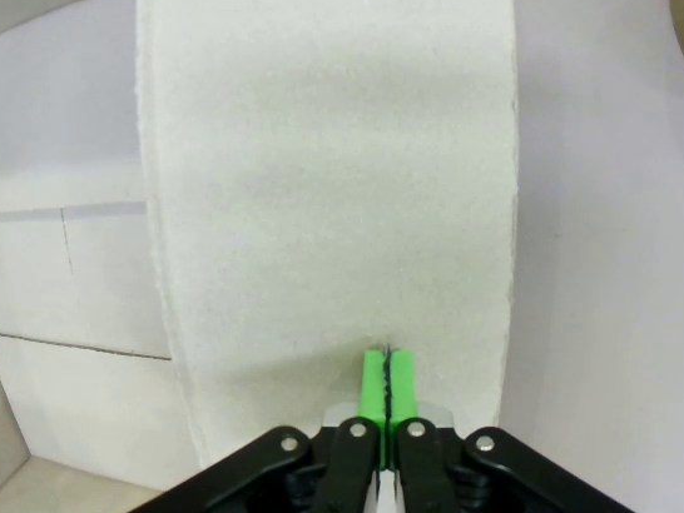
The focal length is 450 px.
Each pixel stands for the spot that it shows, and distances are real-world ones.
point (93, 252) to point (662, 53) dist:
344 millimetres.
point (93, 252) camera range:
242 millimetres.
line length point (211, 258) to point (564, 337):
196 millimetres.
point (628, 327) range from camera:
220 millimetres.
depth to point (662, 53):
176 millimetres.
point (628, 327) / point (112, 145) distance:
312 millimetres.
greater camera distance (point (564, 337), point (475, 66)):
Point (564, 337).
